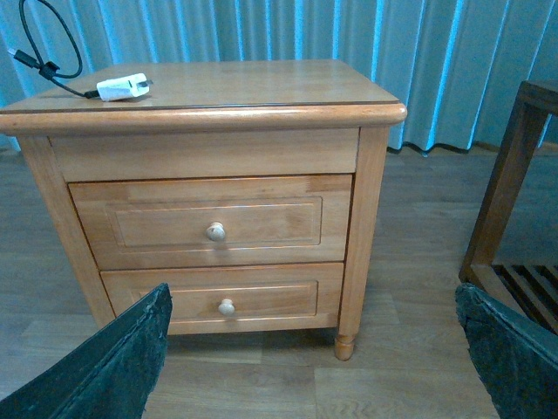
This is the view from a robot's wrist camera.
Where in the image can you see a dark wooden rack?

[511, 200]

